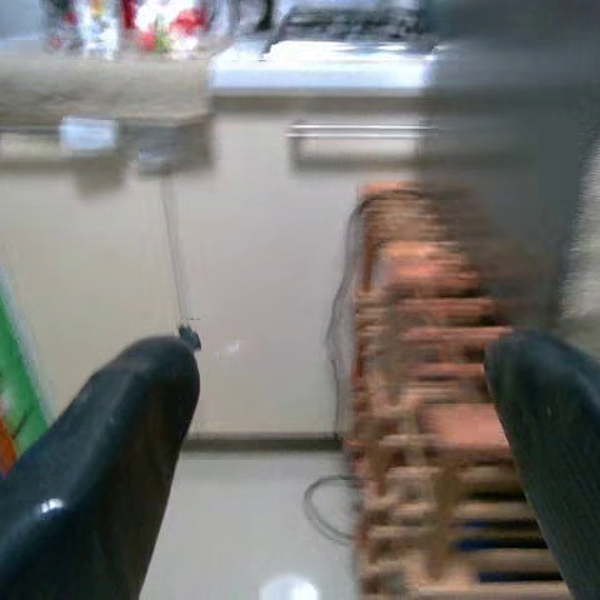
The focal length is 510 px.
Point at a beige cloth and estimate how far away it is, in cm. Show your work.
Location: (41, 86)
Endpoints: (82, 59), (82, 116)
Apparent size = 116 − 59 = 57 px
Physical size ≈ 7.1 cm
Distance from the camera = focal length × physical size / apparent size = 510 × 7.1 / 57 = 63.5 cm
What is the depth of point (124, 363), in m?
0.08
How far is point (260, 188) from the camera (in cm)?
75.0
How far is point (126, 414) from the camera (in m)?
0.07
